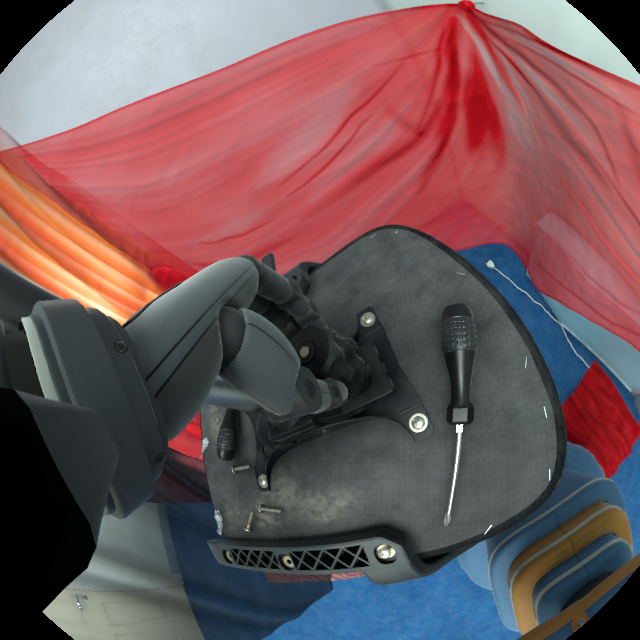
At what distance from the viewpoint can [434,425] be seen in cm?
18.9

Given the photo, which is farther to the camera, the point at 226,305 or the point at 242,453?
the point at 242,453

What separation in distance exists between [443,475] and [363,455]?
0.081 metres

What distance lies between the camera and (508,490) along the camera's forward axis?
12.4 cm

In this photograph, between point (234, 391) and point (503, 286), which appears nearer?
point (234, 391)

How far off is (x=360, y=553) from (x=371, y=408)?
150mm

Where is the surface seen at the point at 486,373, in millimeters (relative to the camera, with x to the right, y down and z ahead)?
(151, 48, 181)

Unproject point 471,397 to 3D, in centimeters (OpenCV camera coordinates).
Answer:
(13.5, 6.9, 18.0)

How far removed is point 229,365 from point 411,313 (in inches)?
8.38

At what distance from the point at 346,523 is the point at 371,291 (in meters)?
0.264

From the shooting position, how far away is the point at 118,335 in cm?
4.6

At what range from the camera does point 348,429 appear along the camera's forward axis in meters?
0.232

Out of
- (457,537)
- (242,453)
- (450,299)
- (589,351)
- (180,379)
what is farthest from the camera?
(589,351)

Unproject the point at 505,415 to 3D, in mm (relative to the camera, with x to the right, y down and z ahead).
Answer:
(160, 82, 156)

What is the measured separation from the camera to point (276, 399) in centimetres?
9.6

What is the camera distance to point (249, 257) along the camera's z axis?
130mm

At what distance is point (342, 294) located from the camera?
0.313m

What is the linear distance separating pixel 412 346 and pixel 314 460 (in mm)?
161

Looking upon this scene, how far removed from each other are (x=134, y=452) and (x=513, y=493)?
248 mm

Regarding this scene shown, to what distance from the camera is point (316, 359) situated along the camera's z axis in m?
0.159

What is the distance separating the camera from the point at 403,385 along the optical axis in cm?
21.9

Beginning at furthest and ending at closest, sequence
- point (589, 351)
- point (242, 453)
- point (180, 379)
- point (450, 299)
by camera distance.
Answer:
point (589, 351)
point (242, 453)
point (450, 299)
point (180, 379)

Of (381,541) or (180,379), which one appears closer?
(180,379)
